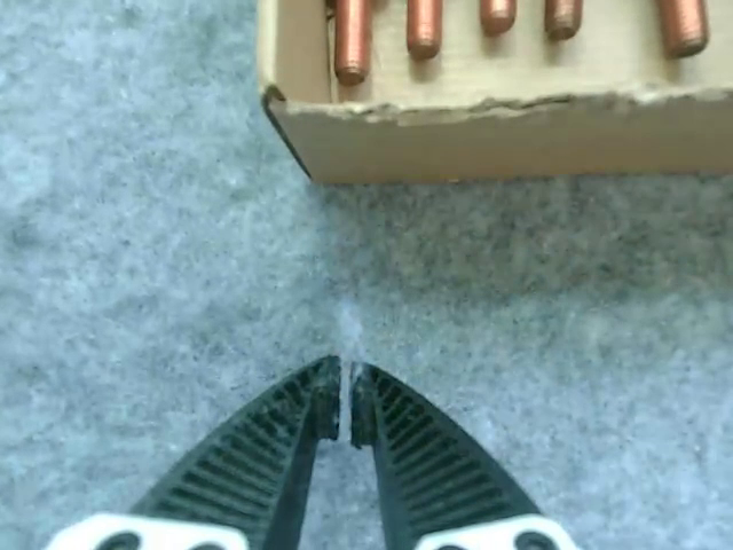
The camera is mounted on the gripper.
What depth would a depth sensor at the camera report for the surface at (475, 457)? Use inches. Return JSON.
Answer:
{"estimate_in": 3.7}
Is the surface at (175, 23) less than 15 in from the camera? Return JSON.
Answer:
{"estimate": true}
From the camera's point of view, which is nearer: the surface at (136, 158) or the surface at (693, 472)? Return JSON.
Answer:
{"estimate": "surface at (693, 472)"}
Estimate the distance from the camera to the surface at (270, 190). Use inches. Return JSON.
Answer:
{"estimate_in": 5.8}
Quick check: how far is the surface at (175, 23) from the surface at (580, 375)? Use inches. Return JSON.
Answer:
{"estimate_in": 6.1}
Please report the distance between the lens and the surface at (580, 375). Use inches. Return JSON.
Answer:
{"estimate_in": 5.3}
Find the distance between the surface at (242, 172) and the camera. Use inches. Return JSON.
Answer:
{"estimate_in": 5.8}
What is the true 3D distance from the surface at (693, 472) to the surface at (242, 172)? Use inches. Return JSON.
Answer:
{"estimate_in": 5.7}
